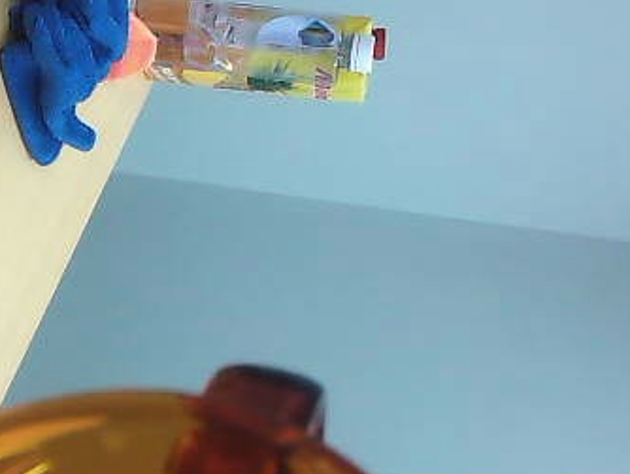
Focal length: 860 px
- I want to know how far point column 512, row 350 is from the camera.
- 216.6 centimeters
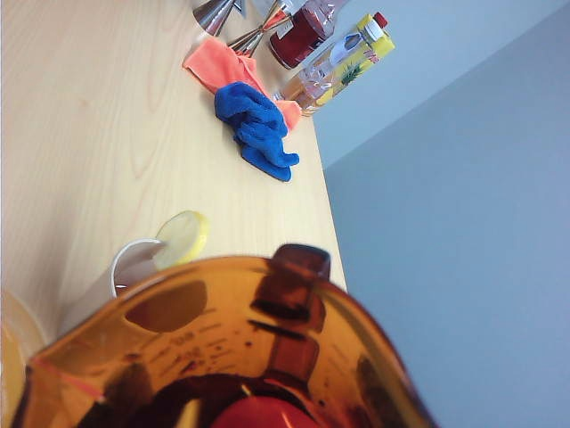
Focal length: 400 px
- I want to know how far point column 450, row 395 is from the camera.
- 152.7 centimeters
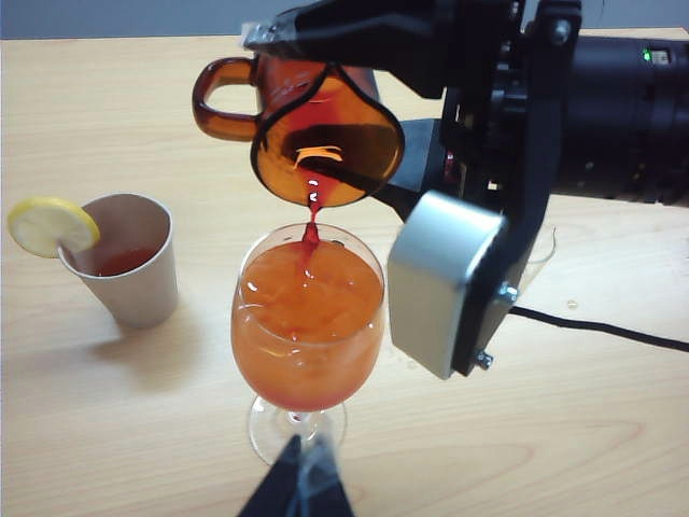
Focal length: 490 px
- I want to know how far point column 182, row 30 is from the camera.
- 175.0 centimeters
